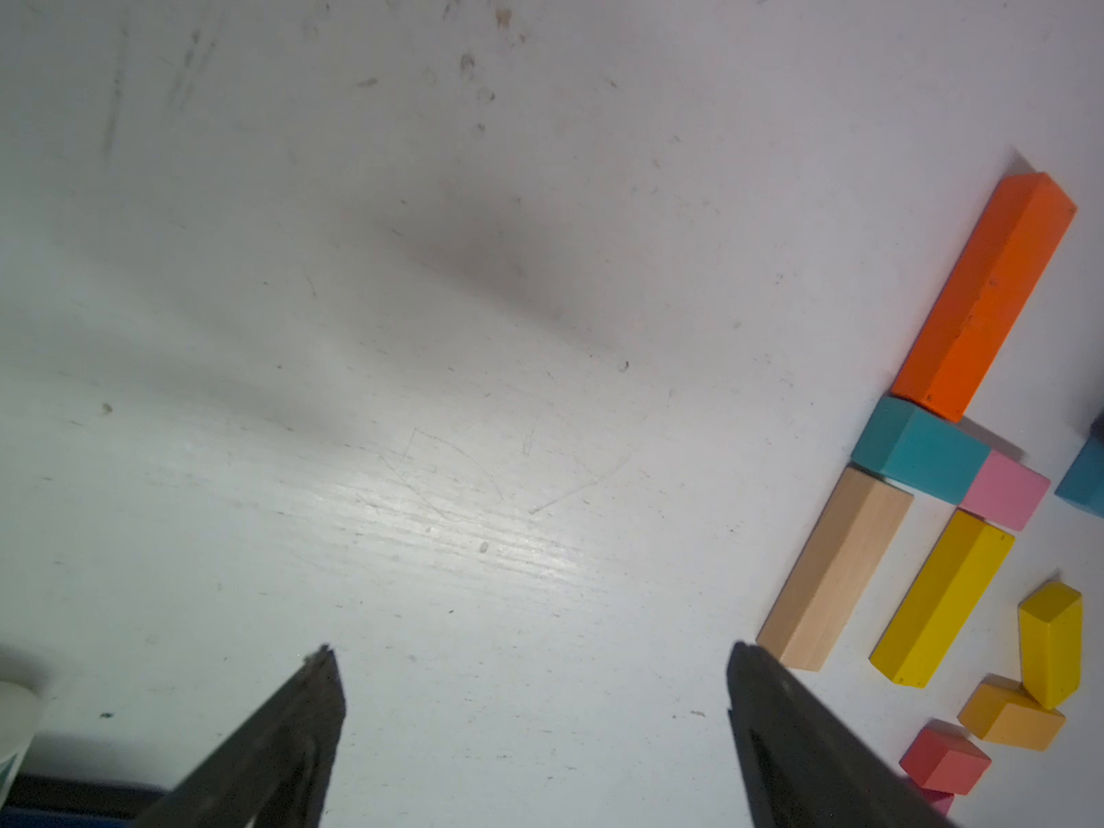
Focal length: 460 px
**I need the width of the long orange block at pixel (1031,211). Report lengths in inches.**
1.2

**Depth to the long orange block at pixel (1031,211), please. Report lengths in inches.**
6.9

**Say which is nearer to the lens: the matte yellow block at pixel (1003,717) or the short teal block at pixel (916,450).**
short teal block

